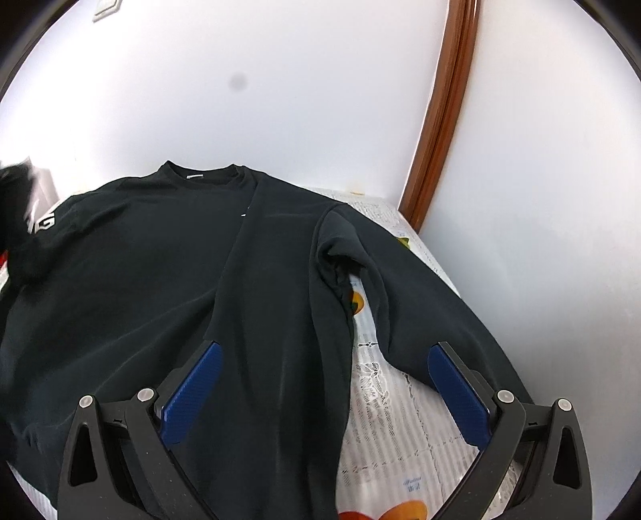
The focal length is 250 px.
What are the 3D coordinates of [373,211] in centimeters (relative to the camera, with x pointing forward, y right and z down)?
(49.3, 9.8, -11.8)

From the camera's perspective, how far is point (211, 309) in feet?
0.750

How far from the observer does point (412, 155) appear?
495 millimetres

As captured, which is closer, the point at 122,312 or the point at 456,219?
the point at 122,312

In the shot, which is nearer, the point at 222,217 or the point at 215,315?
the point at 215,315

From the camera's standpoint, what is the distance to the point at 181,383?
7.0 cm

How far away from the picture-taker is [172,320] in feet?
0.673

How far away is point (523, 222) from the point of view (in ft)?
0.927

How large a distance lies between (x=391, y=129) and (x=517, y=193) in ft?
0.944

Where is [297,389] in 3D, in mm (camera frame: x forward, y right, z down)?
(185, -23, 99)

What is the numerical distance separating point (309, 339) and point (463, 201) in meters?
0.393

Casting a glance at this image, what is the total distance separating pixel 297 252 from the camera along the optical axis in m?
0.315

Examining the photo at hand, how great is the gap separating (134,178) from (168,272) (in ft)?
1.050

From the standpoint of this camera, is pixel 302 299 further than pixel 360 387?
Yes

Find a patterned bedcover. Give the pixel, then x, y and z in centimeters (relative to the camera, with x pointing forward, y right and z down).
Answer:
[400, 404], at (19.5, 6.8, 12.5)

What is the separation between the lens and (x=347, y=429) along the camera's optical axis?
0.171m

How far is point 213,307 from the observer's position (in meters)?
0.230

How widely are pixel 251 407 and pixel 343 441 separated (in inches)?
3.07
